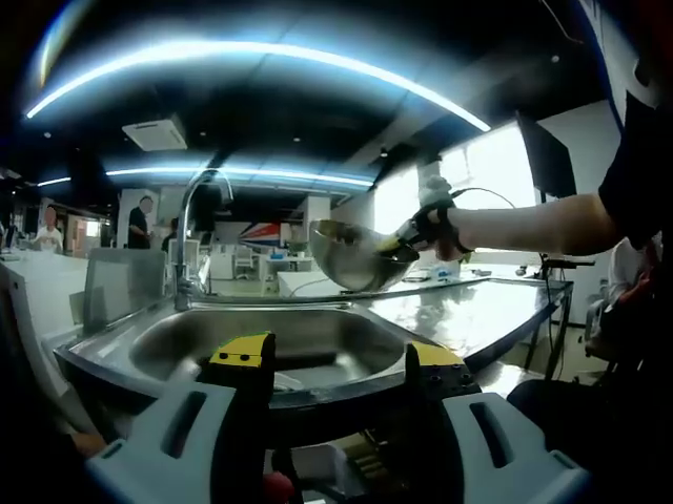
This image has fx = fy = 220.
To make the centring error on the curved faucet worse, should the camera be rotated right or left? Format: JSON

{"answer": "right"}

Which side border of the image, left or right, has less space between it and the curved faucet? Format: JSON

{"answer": "left"}

